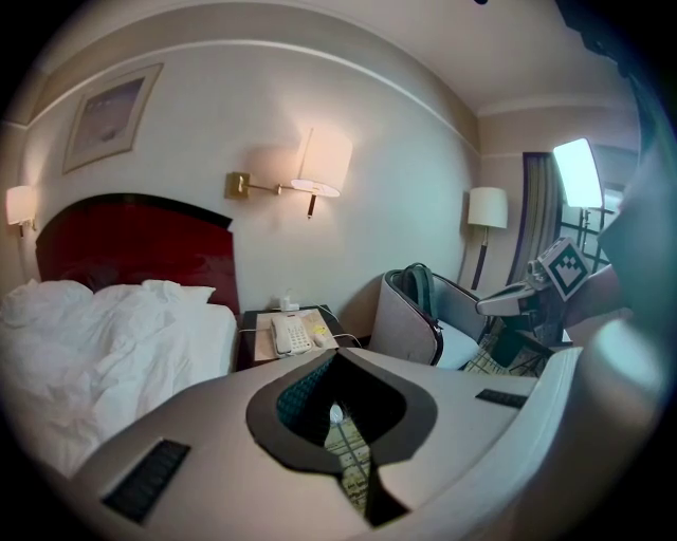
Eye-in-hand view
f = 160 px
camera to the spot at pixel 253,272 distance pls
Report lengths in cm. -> ~83.8 centimetres
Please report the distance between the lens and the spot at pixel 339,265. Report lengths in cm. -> ~103.3 centimetres
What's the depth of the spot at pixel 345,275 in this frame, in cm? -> ~107.0 centimetres
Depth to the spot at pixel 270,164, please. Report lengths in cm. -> ~71.8 centimetres
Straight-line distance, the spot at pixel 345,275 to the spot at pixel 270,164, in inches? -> ~31.4 inches
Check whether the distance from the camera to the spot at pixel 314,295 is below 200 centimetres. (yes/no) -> Yes
